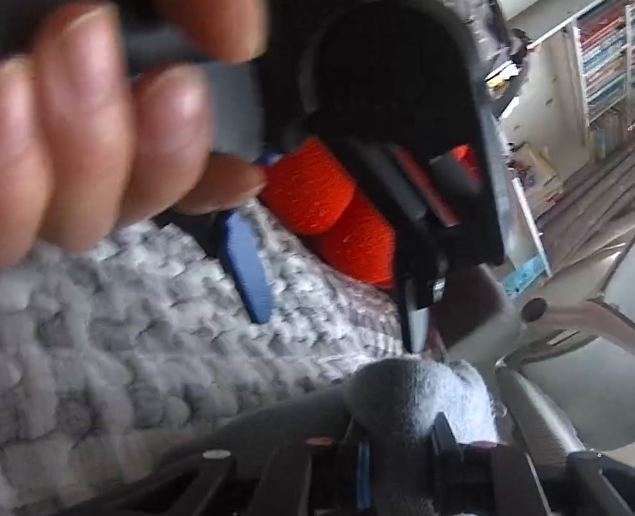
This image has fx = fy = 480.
quilt visible?
Yes

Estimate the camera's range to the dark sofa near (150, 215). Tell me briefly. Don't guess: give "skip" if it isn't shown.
skip

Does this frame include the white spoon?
No

Camera-to-point at (573, 404) range? Tell me briefly.
About 903mm.

Point to a bookshelf. Don't guess: give "skip" if it isn't shown.
(632, 49)

